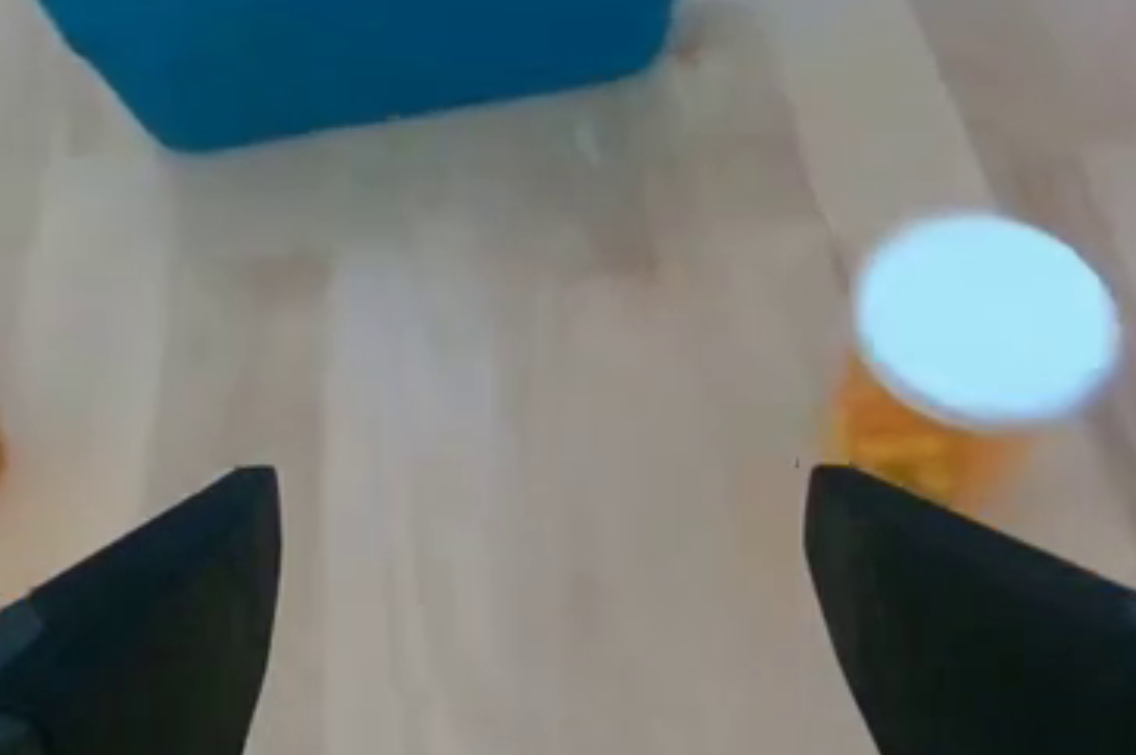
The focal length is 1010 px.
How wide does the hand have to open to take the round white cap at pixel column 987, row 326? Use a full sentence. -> The estimated width of the round white cap at pixel column 987, row 326 is 4.6cm.
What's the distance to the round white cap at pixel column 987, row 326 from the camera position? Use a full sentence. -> From where the picture was taken, the round white cap at pixel column 987, row 326 is about 18.7cm away.
